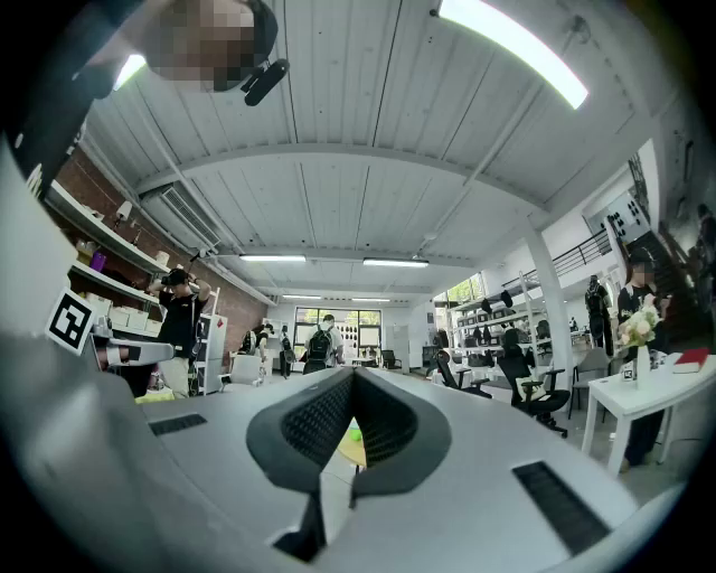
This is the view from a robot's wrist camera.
> Could you tell me how far apart the spot at pixel <490, 253> and the spot at pixel <339, 253> really are? Answer in m.
Somewhere around 3.01 m.
> Camera-to-spot at pixel <490, 253> range? Answer in m.
Looks like 2.82 m.
> What's the z-distance of the spot at pixel <348, 242> from the camera? Answer in m.
3.05 m or so.
